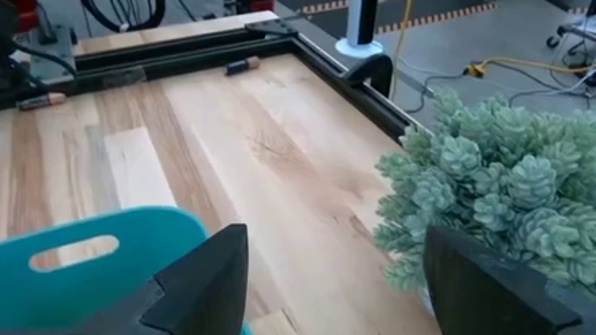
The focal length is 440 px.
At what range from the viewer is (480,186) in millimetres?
217

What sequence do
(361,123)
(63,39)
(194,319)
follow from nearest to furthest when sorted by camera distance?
(194,319), (361,123), (63,39)

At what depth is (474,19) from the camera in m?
3.246

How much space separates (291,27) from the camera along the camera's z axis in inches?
24.97

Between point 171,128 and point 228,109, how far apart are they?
69mm

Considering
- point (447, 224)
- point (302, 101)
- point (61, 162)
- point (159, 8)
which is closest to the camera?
point (447, 224)

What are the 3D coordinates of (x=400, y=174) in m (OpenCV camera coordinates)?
(0.058, 0.004, 0.248)

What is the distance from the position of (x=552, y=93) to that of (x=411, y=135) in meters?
2.524

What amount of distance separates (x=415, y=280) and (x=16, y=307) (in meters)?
0.224

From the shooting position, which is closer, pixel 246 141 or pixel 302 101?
pixel 246 141

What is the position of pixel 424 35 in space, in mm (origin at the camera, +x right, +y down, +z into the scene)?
(861, -900, 2976)

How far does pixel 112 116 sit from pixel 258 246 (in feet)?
0.845

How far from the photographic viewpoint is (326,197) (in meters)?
0.382

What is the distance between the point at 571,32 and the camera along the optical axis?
273.7 cm

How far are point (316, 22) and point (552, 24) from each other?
173.4cm

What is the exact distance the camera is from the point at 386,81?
1.808 feet

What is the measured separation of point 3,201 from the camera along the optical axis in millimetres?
371

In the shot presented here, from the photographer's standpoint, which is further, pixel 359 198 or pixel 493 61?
pixel 493 61

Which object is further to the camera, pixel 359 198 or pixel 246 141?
pixel 246 141

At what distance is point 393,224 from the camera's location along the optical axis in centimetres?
25.7

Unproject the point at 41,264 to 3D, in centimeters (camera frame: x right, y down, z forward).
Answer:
(-19.0, 7.1, 31.7)

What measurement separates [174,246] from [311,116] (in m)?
0.268

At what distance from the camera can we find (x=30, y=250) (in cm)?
23.6
